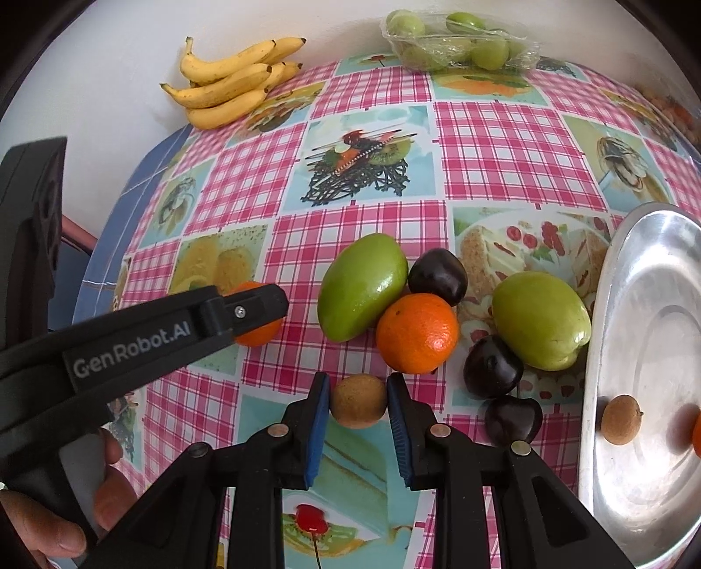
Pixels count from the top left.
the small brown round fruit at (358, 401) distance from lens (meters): 0.111
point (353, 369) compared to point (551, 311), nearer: point (551, 311)
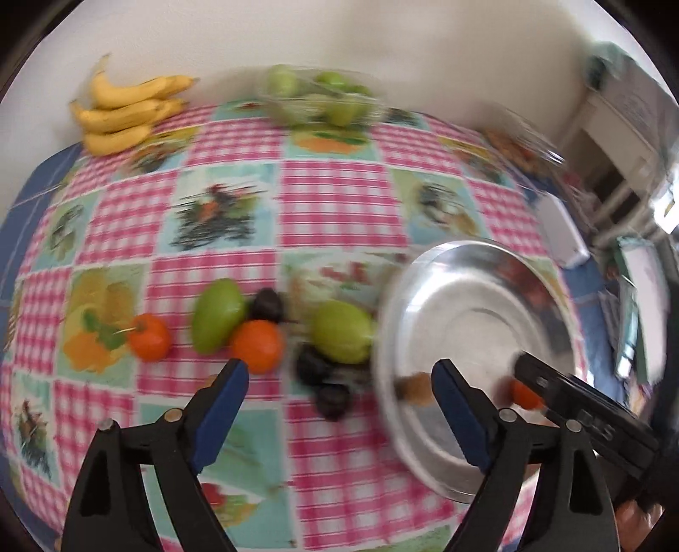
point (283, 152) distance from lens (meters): 0.279
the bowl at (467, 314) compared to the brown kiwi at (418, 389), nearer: brown kiwi
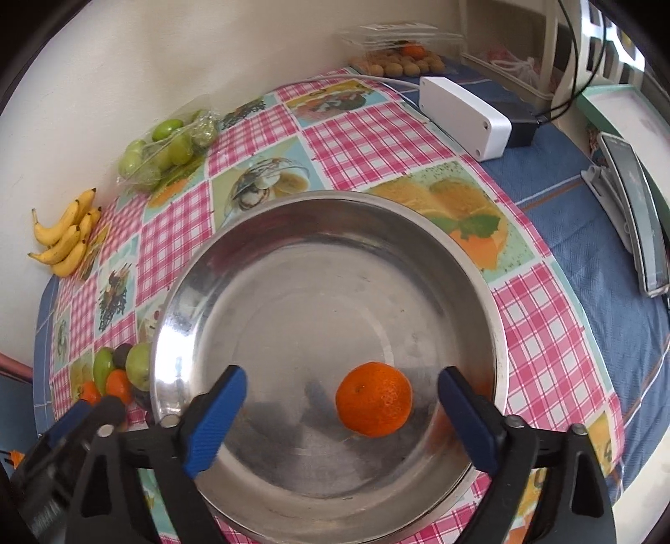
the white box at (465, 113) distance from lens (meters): 0.174
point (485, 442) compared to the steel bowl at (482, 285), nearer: point (485, 442)
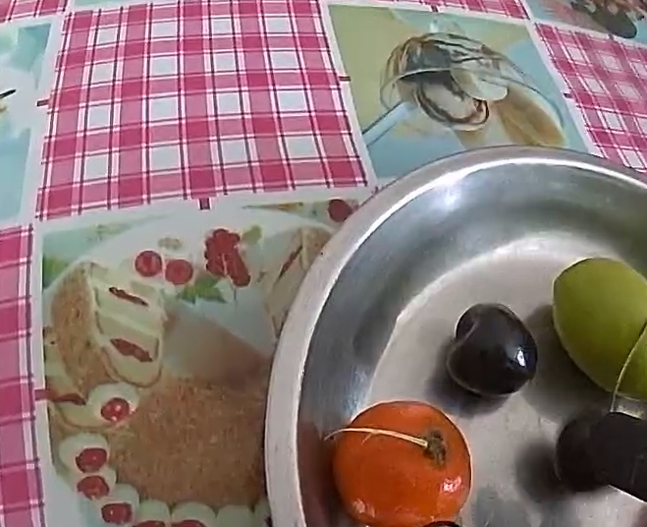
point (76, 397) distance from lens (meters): 0.170
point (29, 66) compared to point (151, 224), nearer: point (151, 224)
